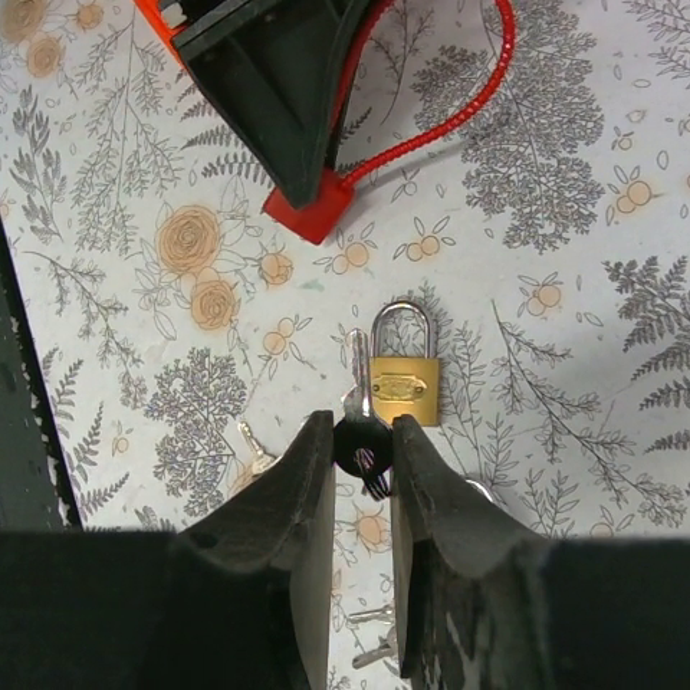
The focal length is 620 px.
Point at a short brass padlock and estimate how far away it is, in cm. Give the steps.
Location: (401, 377)
Endpoints: (371, 363), (439, 363)
Apparent size = 439 − 371 = 68 px
Real size ≈ 3.1 cm
Distance from the camera = focal length × real size / apparent size = 620 × 3.1 / 68 = 28.3 cm
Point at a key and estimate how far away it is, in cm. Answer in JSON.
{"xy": [258, 452], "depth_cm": 31.0}
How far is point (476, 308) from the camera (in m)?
0.289
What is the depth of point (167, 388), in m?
0.331
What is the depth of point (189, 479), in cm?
31.9
